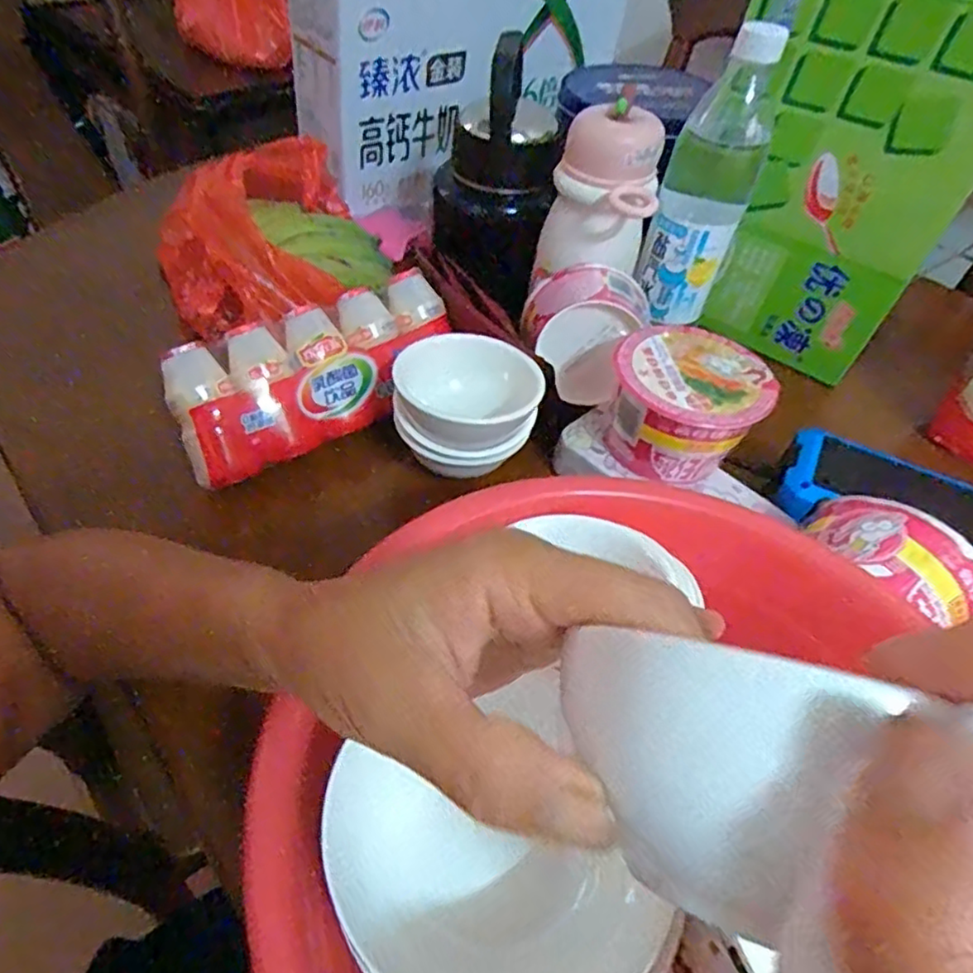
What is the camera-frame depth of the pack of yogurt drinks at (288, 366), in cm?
46.3
